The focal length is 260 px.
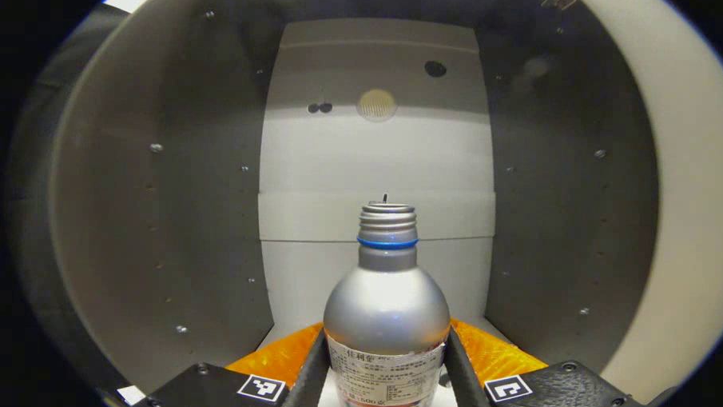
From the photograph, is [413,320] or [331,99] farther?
[331,99]

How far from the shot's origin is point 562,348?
14.5 centimetres

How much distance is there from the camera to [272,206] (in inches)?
13.43

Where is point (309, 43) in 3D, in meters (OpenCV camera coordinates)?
(-0.099, -0.312, 0.355)

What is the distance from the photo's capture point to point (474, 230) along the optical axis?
0.328 metres

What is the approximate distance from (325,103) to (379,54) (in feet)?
0.439

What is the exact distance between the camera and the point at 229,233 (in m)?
0.260

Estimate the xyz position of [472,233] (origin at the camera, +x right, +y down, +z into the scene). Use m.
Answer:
(0.153, 0.048, 0.328)

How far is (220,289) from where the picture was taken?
0.224 m

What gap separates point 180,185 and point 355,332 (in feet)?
0.625

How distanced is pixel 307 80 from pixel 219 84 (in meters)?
0.172

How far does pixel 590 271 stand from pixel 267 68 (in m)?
0.482

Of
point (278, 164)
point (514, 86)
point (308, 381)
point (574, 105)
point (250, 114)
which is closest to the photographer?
point (308, 381)

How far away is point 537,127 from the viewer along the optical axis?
0.715ft

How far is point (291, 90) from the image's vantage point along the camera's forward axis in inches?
13.80

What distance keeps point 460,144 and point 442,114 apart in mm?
58

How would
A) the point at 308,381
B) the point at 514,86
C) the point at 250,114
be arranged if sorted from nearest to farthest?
the point at 308,381
the point at 514,86
the point at 250,114

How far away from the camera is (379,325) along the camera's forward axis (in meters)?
0.080

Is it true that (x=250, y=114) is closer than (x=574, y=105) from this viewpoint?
No

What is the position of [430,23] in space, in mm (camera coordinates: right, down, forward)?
(113, -382, 351)

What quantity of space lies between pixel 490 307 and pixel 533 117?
29.8 centimetres

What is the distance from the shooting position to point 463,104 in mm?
343
